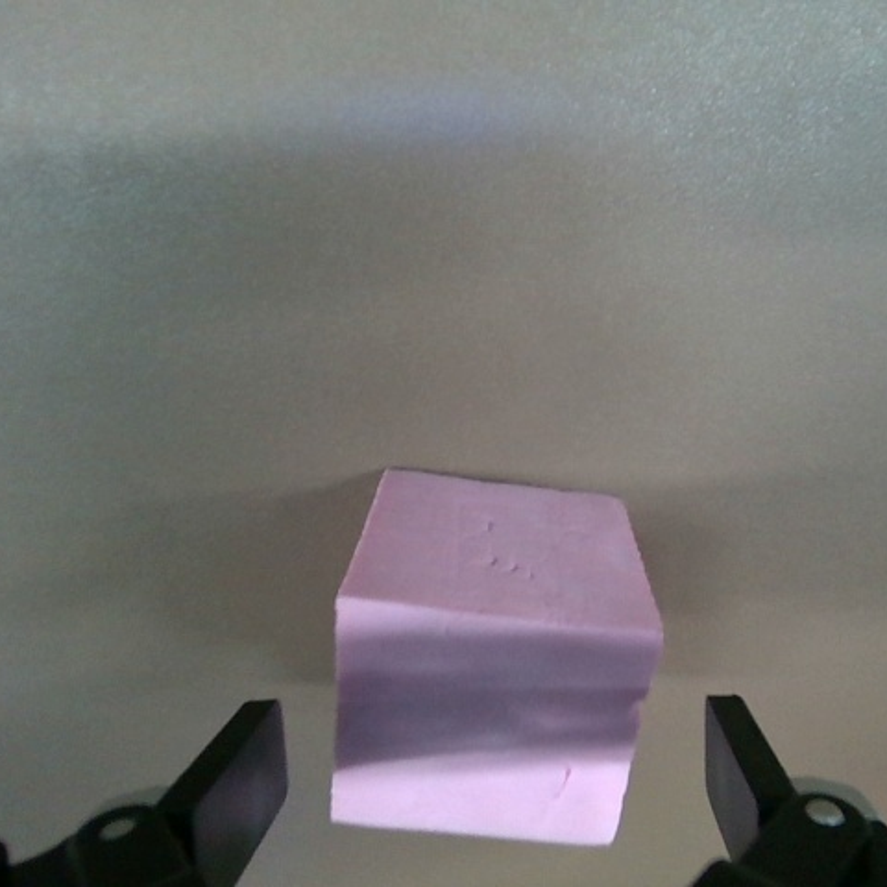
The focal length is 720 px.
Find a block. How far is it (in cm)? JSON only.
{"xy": [499, 629], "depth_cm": 13.4}
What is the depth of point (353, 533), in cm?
19.1
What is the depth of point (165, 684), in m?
0.208
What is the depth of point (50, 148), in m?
0.153
